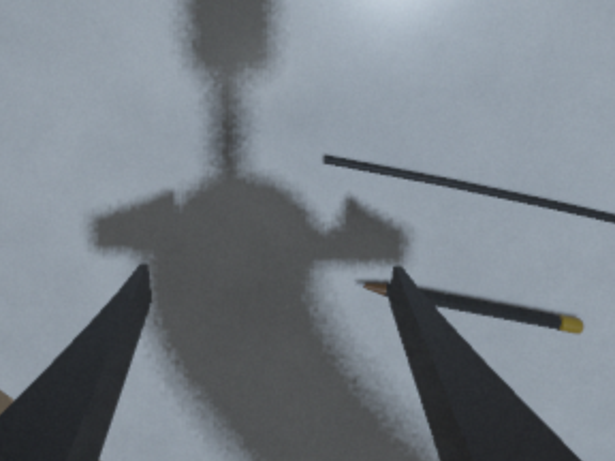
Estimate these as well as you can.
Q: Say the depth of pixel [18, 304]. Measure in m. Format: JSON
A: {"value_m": 0.260}
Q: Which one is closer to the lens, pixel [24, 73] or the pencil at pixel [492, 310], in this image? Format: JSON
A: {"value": "pixel [24, 73]"}
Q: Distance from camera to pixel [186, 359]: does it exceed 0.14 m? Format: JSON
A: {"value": true}
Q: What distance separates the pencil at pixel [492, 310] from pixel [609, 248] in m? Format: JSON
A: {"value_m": 0.058}
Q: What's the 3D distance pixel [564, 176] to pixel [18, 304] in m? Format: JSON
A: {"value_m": 0.282}
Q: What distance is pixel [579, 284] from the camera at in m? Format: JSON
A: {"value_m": 0.242}
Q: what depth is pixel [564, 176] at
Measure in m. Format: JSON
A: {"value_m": 0.216}
